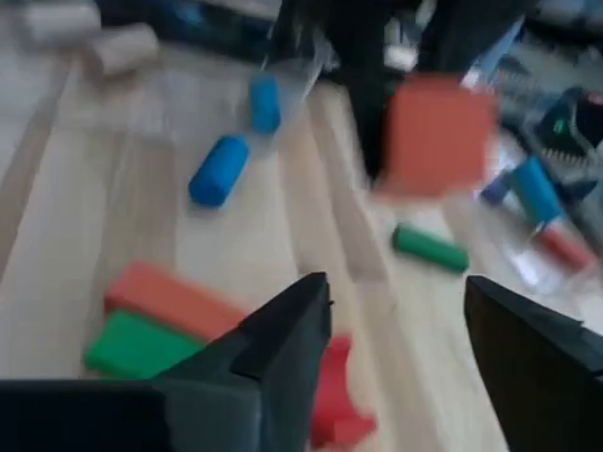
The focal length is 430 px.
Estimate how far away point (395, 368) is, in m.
0.305
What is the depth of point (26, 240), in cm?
25.5
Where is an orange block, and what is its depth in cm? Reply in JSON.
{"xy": [441, 115], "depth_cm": 12.5}
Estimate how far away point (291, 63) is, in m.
0.504
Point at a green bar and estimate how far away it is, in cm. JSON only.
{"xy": [414, 243], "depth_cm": 38.4}
